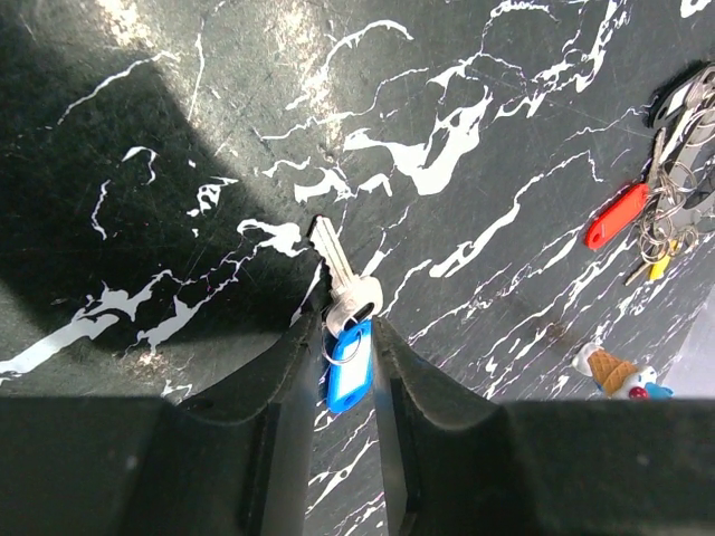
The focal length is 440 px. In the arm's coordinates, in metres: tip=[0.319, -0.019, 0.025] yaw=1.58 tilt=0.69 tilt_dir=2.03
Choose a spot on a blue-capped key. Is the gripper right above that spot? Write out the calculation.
Blue-capped key: at (351, 379)
Going straight down, the gripper lands at: (339, 320)
Error right in the image ≈ 0.007 m
Error up in the image ≈ -0.034 m
Image right, in the arm's axes = (cos(yaw), sin(yaw)) = (cos(1.58), sin(1.58)) = (-0.009, 1.000)
Image up, in the arm's axes = (-sin(yaw), cos(yaw)) = (-1.000, -0.009)
Move = error right · image right + error up · image up = 0.007 · (-0.009, 1.000) + (-0.034) · (-1.000, -0.009) = (0.034, 0.007) m
Target = tip + move = (0.319, -0.019) + (0.034, 0.007) = (0.353, -0.012) m
Length of the move = √(0.034² + 0.007²) = 0.035 m
Lined up (within 0.02 m)? 0.035 ≥ 0.02, so no
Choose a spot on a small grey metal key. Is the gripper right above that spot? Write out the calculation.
Small grey metal key: at (355, 295)
Going straight down, the gripper lands at: (339, 320)
Error right in the image ≈ 0.007 m
Error up in the image ≈ 0.009 m
Image right, in the arm's axes = (cos(yaw), sin(yaw)) = (cos(1.58), sin(1.58)) = (-0.009, 1.000)
Image up, in the arm's axes = (-sin(yaw), cos(yaw)) = (-1.000, -0.009)
Move = error right · image right + error up · image up = 0.007 · (-0.009, 1.000) + 0.009 · (-1.000, -0.009) = (-0.009, 0.007) m
Target = tip + move = (0.319, -0.019) + (-0.009, 0.007) = (0.310, -0.012) m
Length of the move = √((-0.009)² + 0.007²) = 0.011 m
Lined up (within 0.02 m)? 0.011 < 0.02, so yes
